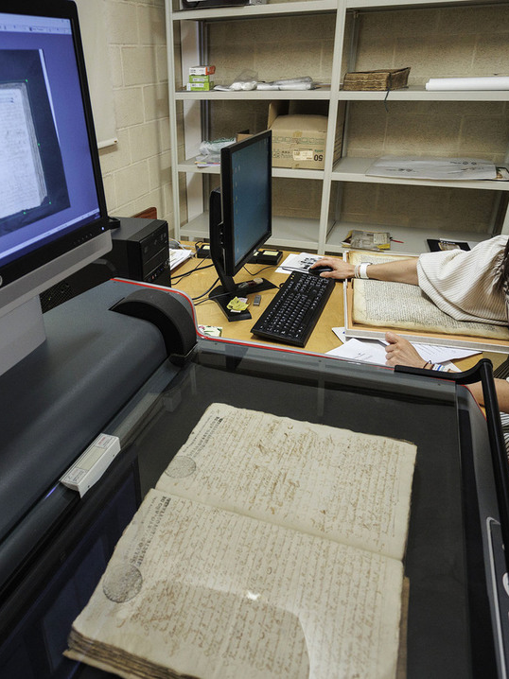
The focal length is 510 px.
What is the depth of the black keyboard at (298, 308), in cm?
146.6
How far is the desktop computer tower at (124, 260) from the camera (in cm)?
139.8
